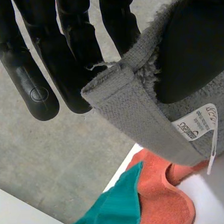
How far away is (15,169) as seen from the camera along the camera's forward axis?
642mm

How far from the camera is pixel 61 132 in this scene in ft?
2.136

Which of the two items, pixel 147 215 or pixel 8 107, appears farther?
pixel 8 107

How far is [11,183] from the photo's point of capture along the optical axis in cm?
64.4

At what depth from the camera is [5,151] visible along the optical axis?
63.3 cm

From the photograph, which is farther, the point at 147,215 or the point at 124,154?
the point at 124,154

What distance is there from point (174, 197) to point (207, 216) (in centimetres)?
6.3

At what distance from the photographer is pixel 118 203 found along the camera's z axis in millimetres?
449

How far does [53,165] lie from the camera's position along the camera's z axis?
657 mm

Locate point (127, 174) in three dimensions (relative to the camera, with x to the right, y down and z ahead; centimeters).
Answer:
(3.2, 12.5, 46.7)

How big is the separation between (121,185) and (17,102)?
36.0 cm

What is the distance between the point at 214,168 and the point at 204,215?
66 millimetres

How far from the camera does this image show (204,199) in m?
0.309

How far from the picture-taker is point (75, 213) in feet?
2.231

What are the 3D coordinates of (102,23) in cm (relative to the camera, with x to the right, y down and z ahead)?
(-2.7, -24.1, 64.0)

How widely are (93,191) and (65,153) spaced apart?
0.142 meters

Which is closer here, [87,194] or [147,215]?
[147,215]

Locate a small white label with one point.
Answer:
[196,126]
